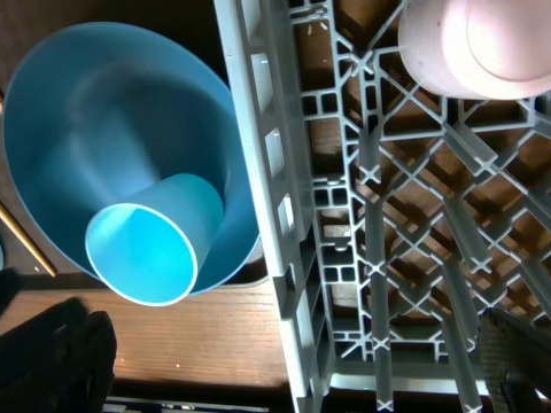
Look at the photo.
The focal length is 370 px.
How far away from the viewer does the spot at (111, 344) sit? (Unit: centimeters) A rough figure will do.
10

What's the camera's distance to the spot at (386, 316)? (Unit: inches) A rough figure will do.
9

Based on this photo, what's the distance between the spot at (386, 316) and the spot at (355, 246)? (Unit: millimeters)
63

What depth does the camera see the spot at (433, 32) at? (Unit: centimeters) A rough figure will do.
14

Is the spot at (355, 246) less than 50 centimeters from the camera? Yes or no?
yes

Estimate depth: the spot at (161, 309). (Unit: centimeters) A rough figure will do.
37

